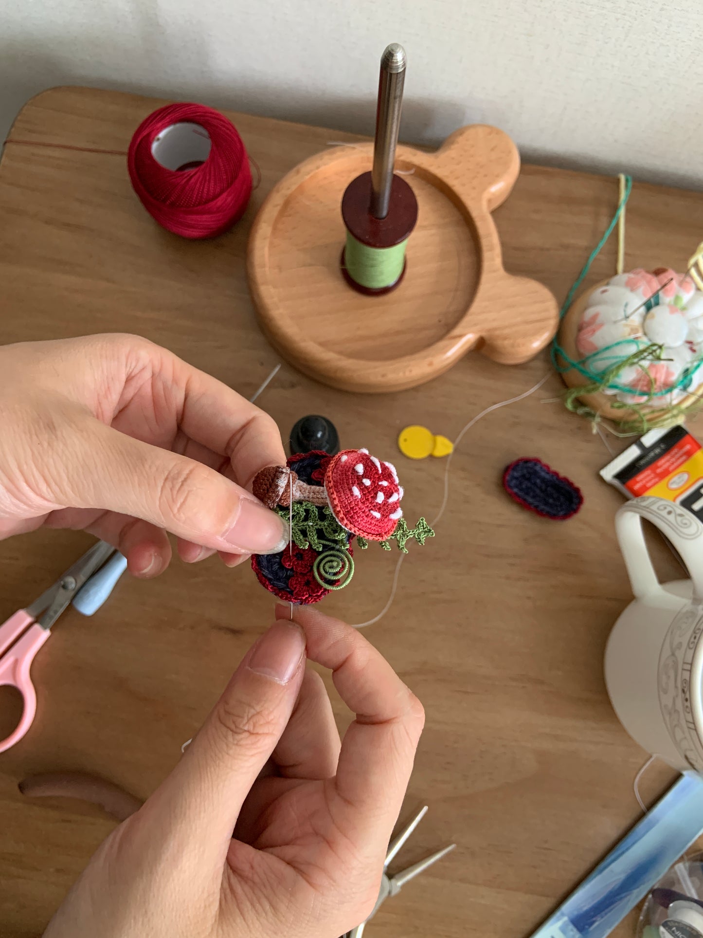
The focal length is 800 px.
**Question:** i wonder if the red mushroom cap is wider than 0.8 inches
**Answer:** Yes.

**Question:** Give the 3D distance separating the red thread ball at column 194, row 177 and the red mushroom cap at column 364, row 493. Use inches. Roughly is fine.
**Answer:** 6

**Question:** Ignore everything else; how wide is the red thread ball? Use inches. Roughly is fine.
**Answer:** 2

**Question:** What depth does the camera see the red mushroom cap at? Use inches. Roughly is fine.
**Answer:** 10

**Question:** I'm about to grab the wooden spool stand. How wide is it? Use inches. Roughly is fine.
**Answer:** 4

